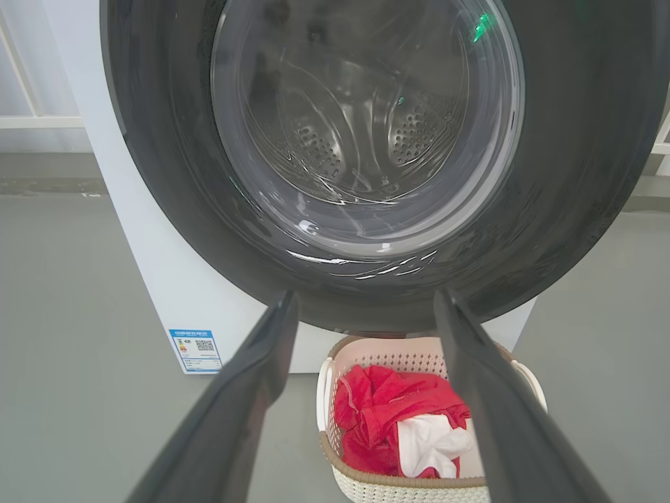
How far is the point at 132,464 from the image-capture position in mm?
475

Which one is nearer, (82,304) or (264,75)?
(264,75)

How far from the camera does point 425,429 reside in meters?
0.441

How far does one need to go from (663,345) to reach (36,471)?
1.232 meters

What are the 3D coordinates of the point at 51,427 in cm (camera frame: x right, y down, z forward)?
(-41.7, 26.0, 50.7)

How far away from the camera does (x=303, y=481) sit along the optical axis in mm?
469

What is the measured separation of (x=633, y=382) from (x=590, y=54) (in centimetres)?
68.9

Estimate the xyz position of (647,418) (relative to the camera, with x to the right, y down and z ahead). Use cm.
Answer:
(59.6, 31.9, 56.6)

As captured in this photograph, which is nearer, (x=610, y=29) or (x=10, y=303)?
(x=610, y=29)

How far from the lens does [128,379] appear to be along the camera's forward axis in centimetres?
58.1

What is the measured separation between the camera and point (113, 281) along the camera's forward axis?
2.517 feet

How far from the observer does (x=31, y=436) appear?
494 mm

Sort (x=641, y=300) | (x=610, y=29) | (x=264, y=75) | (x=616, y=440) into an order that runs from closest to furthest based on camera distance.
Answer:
(x=610, y=29) < (x=264, y=75) < (x=616, y=440) < (x=641, y=300)

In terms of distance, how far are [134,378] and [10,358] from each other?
8.59 inches

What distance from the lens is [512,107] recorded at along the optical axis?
0.368 m

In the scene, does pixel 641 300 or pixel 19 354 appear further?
pixel 641 300

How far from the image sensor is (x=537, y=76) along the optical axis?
0.344 m

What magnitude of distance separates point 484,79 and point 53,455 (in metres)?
0.745

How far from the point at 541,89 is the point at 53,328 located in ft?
2.829

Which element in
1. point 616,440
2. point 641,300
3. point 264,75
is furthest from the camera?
point 641,300

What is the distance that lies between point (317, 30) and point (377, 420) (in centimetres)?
49.0

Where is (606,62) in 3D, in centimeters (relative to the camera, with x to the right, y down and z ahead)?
(25.3, -17.8, 29.4)

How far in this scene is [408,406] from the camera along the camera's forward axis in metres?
0.459
